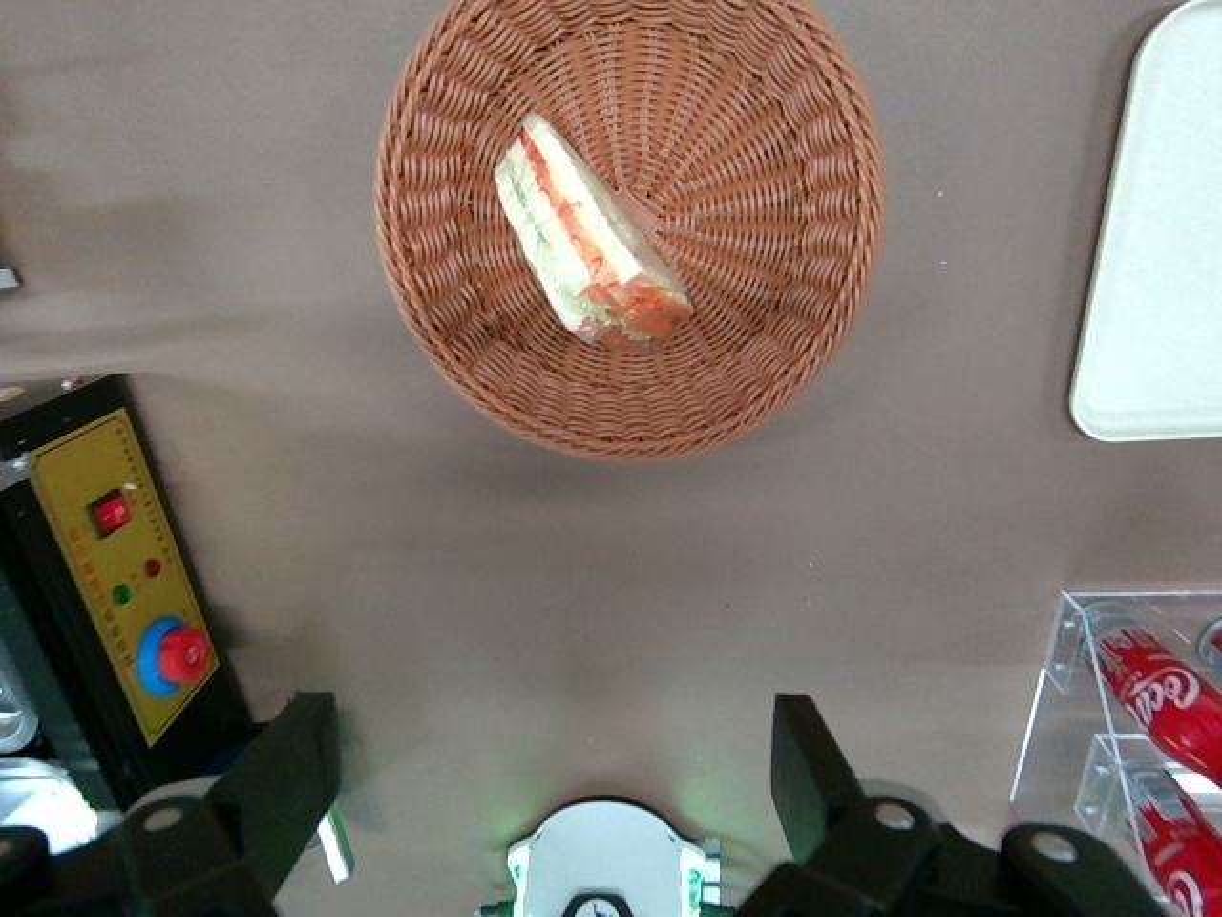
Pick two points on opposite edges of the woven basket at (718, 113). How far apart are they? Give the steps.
True size ~ 29.1 cm
Opposite edges: (379, 230), (879, 230)
Apparent size = 879 - 379 = 500 px
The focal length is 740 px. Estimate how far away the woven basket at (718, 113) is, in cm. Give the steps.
Depth = focal length * true size / apparent size = 740 * 29.1 / 500 = 43.1 cm
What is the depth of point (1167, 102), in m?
0.436
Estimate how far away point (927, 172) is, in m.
0.460
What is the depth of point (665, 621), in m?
0.603
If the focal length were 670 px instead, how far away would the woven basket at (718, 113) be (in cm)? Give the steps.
Depth = focal length * true size / apparent size = 670 * 29.1 / 500 = 39.0 cm
